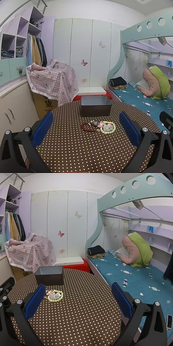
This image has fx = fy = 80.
### I need to know which of pixel (30, 231) and the box seen at (49, 275) is farther from the camera.
pixel (30, 231)

### Guess how far the teal sheet seen at (132, 274) is from the lens. Report lengths in feet. No need to be exact. Digits only.
3

### Does pixel (59, 240) sit beyond the 10 feet mark from the camera?
no

